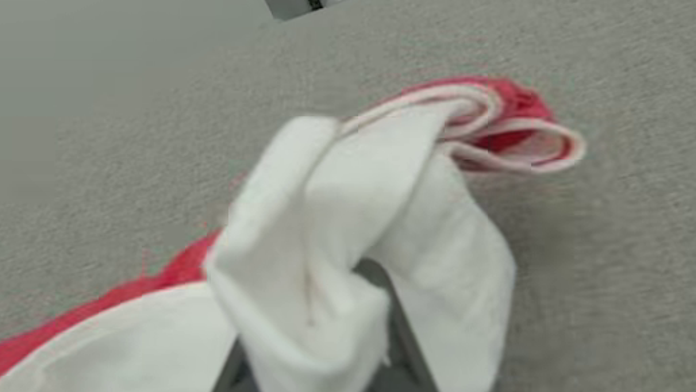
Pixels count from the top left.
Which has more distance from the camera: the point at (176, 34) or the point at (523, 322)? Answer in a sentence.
Of the point at (523, 322) and the point at (176, 34), the one sitting further away is the point at (176, 34).

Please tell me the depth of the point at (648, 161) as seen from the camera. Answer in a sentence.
Relative to the camera, the point at (648, 161) sits at a depth of 18.5 centimeters.

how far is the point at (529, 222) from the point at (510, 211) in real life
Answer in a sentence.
The distance separating the point at (510, 211) and the point at (529, 222) is roughly 0.7 centimeters.

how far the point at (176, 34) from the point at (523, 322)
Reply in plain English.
Straight-line distance, the point at (176, 34) to the point at (523, 322): 54.8 centimeters.

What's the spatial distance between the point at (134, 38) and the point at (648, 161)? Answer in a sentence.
The Euclidean distance from the point at (134, 38) to the point at (648, 161) measures 55.0 centimeters.

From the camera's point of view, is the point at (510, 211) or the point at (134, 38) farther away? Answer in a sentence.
Comparing how far the point at (134, 38) and the point at (510, 211) are from the camera, the farther is the point at (134, 38).

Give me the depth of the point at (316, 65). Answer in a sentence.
The point at (316, 65) has a depth from the camera of 28.9 centimeters.

